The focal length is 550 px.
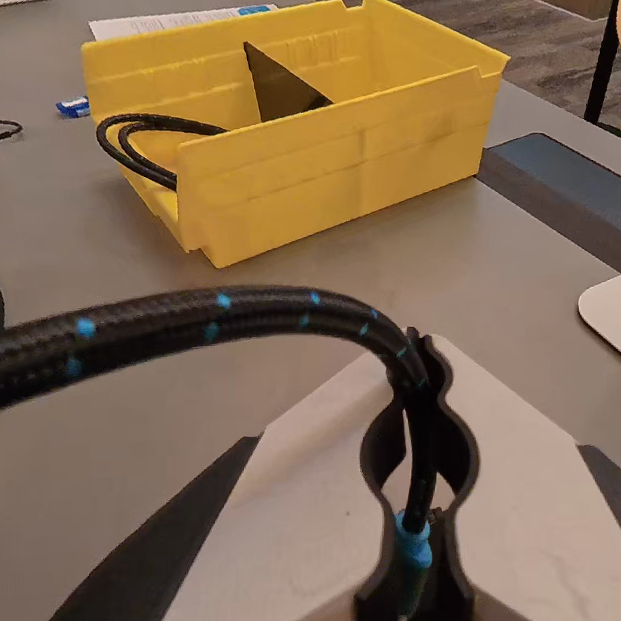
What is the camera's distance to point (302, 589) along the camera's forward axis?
0.07m

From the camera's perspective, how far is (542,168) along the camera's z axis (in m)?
0.53

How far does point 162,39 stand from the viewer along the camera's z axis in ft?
1.79

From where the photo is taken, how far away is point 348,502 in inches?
3.14

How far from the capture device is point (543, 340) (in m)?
0.36

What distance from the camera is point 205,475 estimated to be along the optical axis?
3.51 inches

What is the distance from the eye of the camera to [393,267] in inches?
17.26

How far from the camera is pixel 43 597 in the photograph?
273 mm

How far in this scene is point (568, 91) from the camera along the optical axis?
7.707ft
